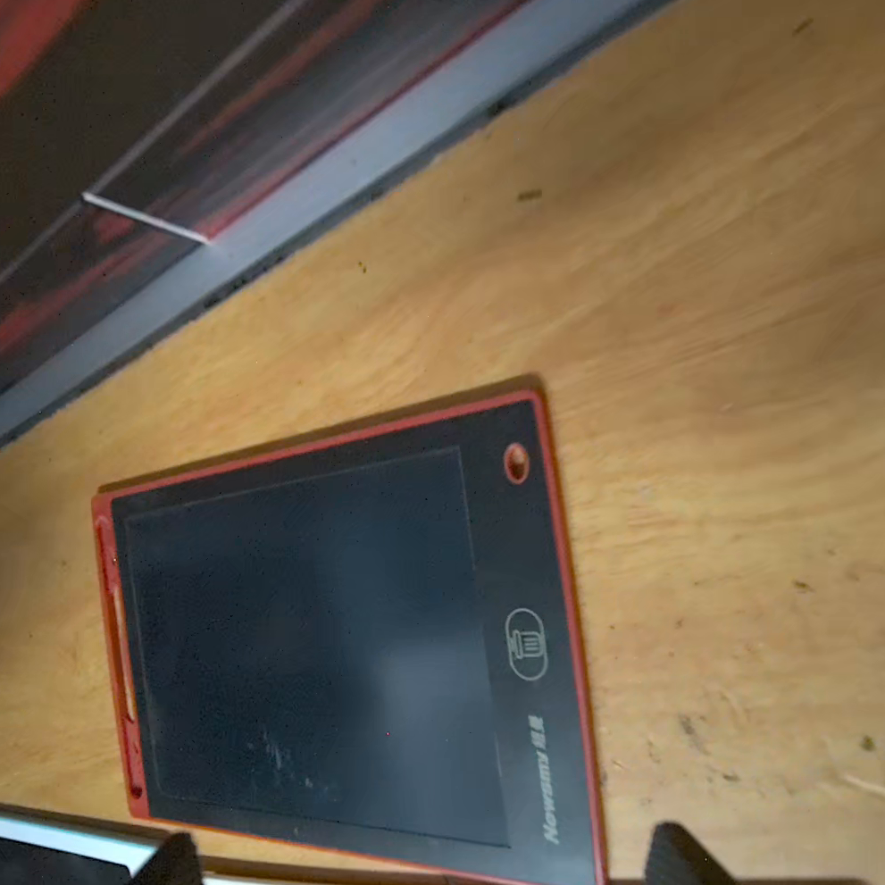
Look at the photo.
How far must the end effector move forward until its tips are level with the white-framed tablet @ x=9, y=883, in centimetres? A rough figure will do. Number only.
16
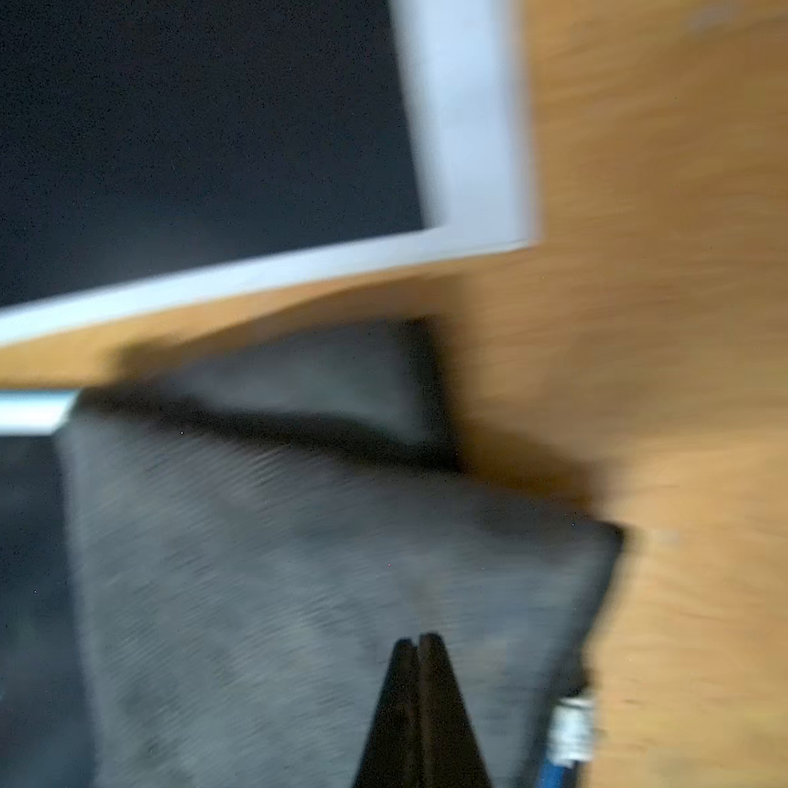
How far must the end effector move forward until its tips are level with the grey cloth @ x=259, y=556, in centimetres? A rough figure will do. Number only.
4
